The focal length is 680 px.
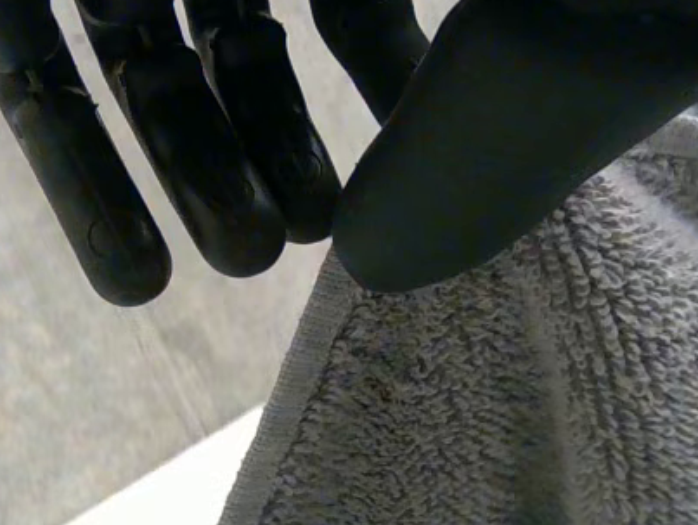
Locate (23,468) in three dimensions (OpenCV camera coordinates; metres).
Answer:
(-0.310, 0.196, 0.627)

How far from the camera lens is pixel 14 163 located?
642 millimetres

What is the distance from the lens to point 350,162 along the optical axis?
2.648 feet

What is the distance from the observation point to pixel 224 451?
639 mm

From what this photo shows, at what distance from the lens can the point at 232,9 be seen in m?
0.142

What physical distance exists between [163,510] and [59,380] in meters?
0.175

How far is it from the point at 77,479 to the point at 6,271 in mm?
213

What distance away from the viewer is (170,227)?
0.704 meters

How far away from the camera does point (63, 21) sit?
676 millimetres

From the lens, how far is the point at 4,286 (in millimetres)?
631

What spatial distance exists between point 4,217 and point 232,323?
0.816 feet

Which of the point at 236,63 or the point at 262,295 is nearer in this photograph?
the point at 236,63

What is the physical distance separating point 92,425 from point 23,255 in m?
0.179

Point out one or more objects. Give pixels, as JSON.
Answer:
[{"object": "towel", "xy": [544, 470]}]

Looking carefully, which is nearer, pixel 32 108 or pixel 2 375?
pixel 32 108

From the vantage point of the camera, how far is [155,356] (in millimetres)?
689

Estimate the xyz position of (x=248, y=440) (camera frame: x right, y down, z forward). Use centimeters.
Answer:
(-9.6, 17.1, 64.1)
